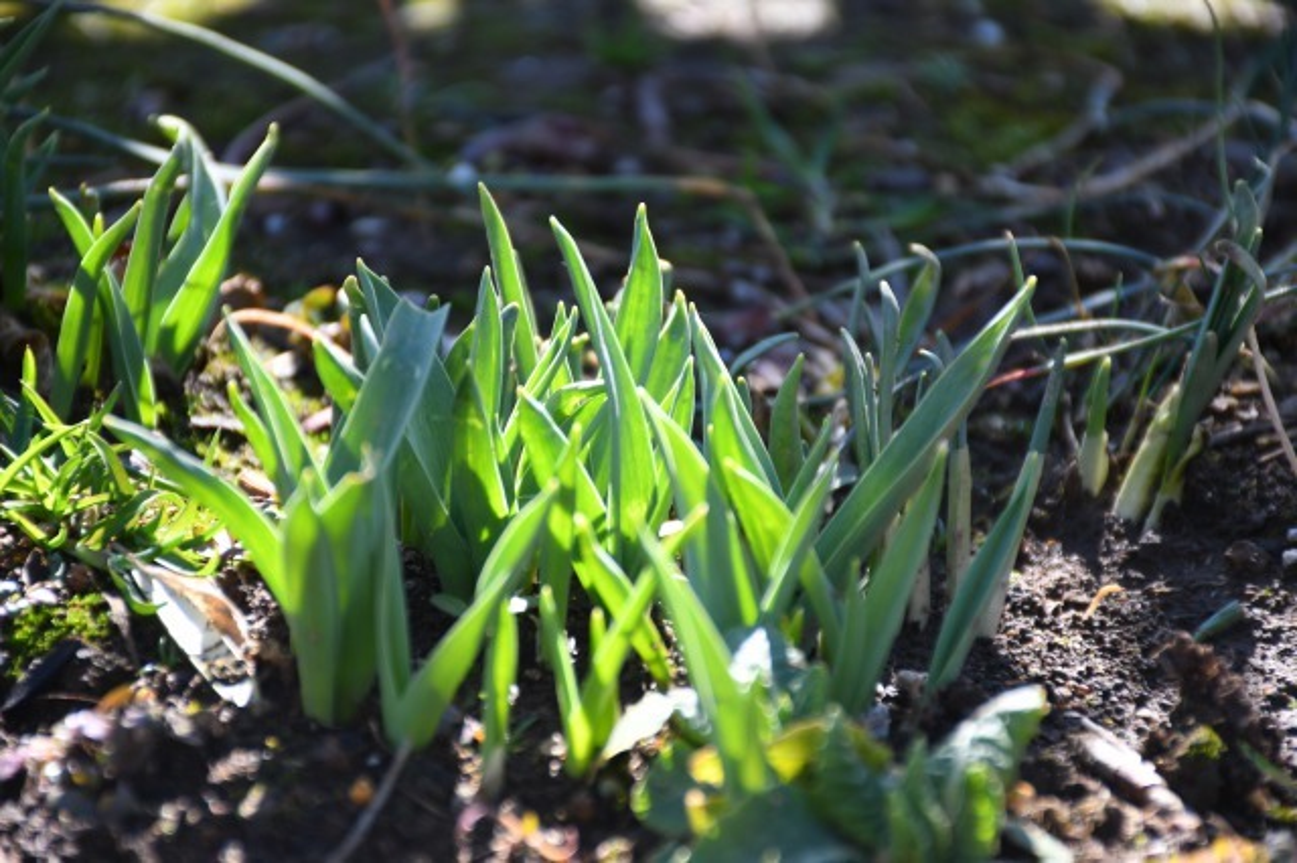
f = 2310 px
How long is the narrow green leaf @ column 621, row 412 please? Report lengths in inches. No need to be exact.
Answer: 4
From this vantage point, how far off is the narrow green leaf @ column 621, row 412? Report lengths in inches. No need to be exact.
Answer: 27
Find the distance between the cluster of green shoots @ column 617, row 523 and the camera. Report lengths in inches. No need to be exact.
Answer: 27
